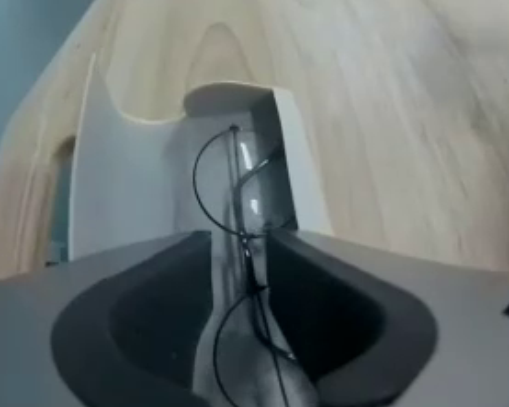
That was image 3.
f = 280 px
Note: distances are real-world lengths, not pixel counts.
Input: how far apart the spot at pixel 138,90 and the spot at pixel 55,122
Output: 5.7 cm
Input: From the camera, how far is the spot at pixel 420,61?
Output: 16.7 cm
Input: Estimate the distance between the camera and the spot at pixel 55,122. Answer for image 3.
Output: 14.3 cm
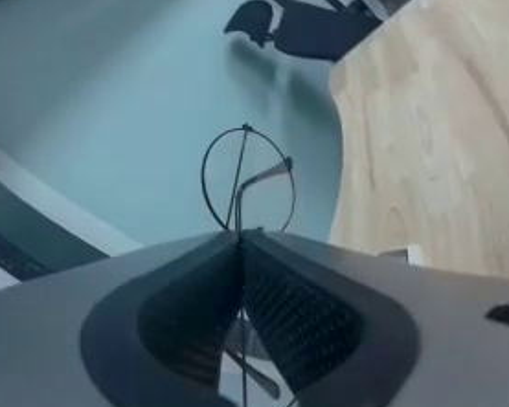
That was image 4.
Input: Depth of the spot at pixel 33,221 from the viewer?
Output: 42.7 cm
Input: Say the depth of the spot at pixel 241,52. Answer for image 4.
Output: 104.7 cm
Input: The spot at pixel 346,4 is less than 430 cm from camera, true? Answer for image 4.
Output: yes
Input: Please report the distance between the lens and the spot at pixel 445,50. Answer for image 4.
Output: 41.4 cm
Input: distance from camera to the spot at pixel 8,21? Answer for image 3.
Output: 36.8 cm
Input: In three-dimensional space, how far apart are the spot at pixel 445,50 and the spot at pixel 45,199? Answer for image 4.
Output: 87.8 cm
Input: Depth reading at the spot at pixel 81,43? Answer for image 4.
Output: 62.2 cm
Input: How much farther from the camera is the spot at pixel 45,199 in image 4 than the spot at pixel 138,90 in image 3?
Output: 37.6 cm
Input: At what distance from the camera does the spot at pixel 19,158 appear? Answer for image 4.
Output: 49.9 cm
